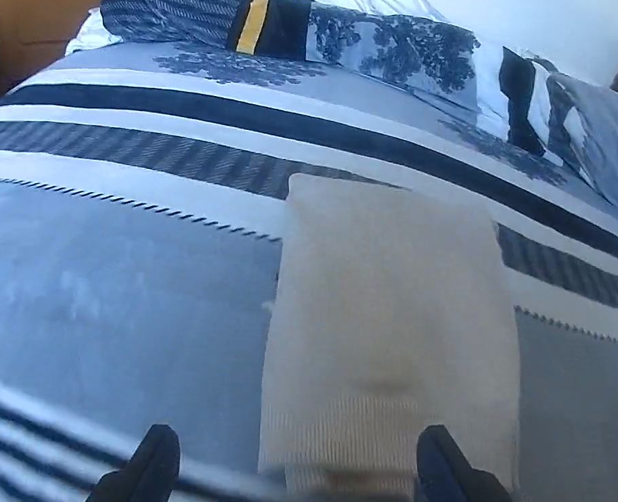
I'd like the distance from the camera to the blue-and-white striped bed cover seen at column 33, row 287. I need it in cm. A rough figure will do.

Depth: 32 cm.

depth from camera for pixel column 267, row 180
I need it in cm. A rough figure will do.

That's 51 cm.

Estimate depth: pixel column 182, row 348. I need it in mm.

Roughly 308 mm from the viewpoint.

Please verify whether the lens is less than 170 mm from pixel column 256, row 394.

No.

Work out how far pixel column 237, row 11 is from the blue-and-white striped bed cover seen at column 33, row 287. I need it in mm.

It comes to 796 mm.

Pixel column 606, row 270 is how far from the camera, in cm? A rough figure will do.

Estimated at 58 cm.

